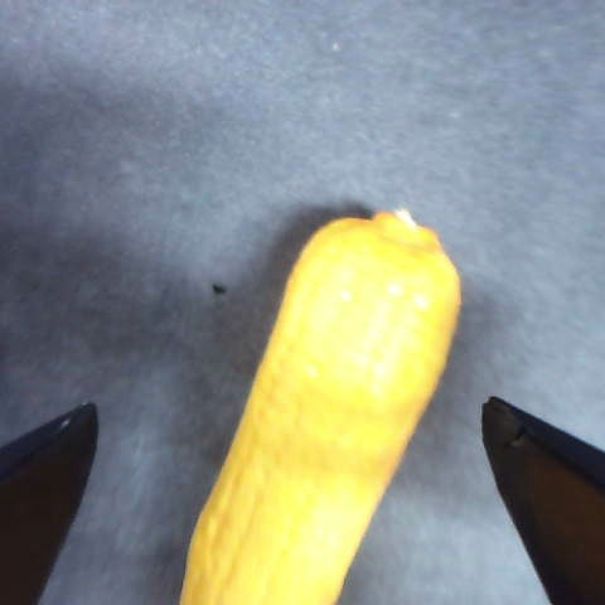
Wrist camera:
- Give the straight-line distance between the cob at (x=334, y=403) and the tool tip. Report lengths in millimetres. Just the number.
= 13
